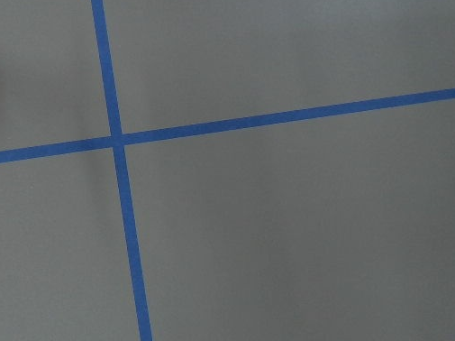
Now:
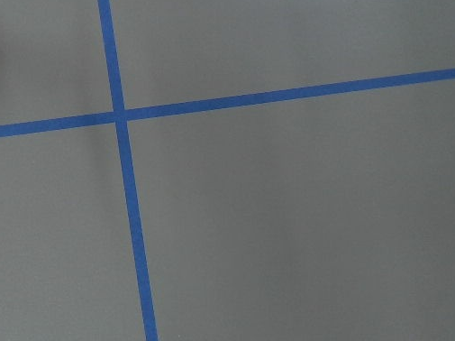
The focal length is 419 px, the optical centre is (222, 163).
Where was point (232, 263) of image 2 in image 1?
[231, 287]
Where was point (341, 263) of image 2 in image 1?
[340, 286]
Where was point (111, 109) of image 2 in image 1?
[108, 134]
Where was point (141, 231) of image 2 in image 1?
[139, 255]
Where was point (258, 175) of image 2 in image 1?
[256, 198]
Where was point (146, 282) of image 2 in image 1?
[144, 307]
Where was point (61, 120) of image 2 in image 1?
[59, 145]
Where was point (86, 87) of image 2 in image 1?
[84, 113]
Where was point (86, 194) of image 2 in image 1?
[84, 219]
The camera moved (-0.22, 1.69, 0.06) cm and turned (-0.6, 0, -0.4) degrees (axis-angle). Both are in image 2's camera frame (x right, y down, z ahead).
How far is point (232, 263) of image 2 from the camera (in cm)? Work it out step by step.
Same point in image 1: (231, 287)
Lens distortion: small
Corrected for the turn = (231, 287) rotated by (0.6, 0, 0.4) degrees = (230, 282)
Disparity in y = 282 − 263 = 19 px
Pixels from centre = 282 − 163 = 119 px
Depth = (focal length × move down − pixels from centre × move ahead) ÷ disparity = (419 × 1.69 − 119 × 0.06) ÷ 19 = (708.11 − 7.14) ÷ 19 = 700.97 ÷ 19 = 36.9 cm
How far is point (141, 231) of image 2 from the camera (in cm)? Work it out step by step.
Same point in image 1: (139, 255)
Lens distortion: small
Corrected for the turn = (139, 255) rotated by (0.6, 0, 0.4) degrees = (139, 250)
Disparity in y = 250 − 231 = 19 px
Pixels from centre = 250 − 163 = 87 px
Depth = (focal length × move down − pixels from centre × move ahead) ÷ disparity = (419 × 1.69 − 87 × 0.06) ÷ 19 = (708.11 − 5.22) ÷ 19 = 702.89 ÷ 19 = 37.0 cm
